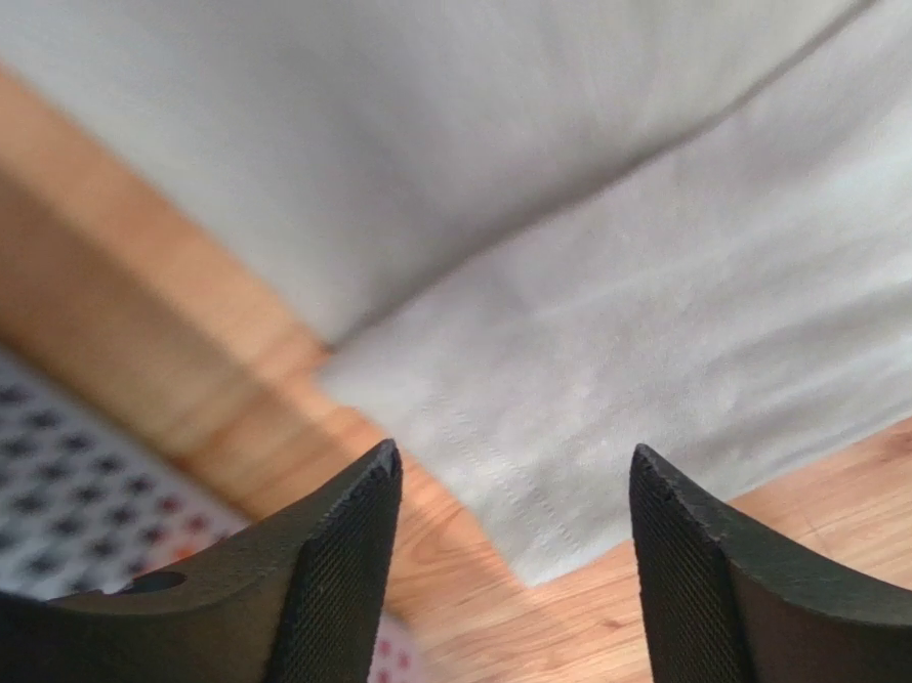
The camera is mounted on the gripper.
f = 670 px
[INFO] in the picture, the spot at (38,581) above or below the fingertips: Below
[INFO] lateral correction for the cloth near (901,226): Right
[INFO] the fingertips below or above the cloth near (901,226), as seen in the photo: Below
